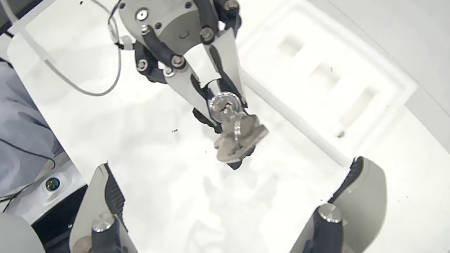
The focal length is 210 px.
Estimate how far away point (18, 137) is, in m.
0.569
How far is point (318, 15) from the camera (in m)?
0.404
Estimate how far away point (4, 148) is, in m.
0.554
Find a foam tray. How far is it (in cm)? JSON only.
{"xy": [344, 74], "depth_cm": 40.1}
